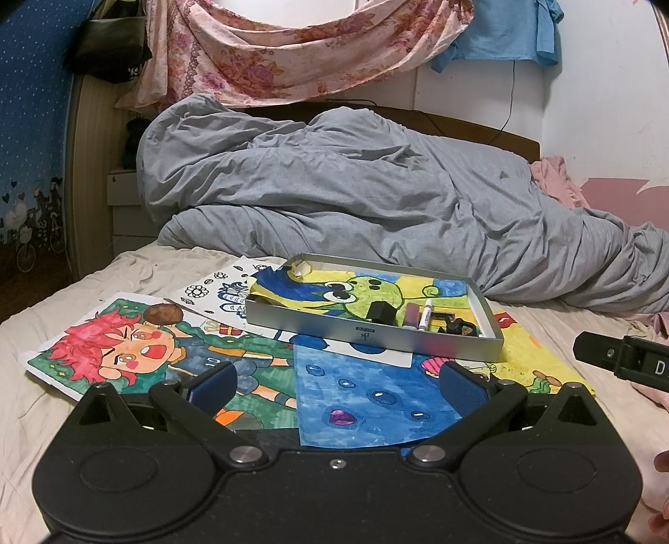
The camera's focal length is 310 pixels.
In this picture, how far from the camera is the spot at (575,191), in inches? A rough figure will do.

38 in

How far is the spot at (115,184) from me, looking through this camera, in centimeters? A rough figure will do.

96 cm

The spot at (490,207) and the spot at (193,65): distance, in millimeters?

1265 mm

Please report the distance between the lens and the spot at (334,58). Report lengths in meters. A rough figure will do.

1.04 m

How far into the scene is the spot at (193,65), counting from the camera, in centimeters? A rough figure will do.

97 cm

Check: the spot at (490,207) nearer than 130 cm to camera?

yes

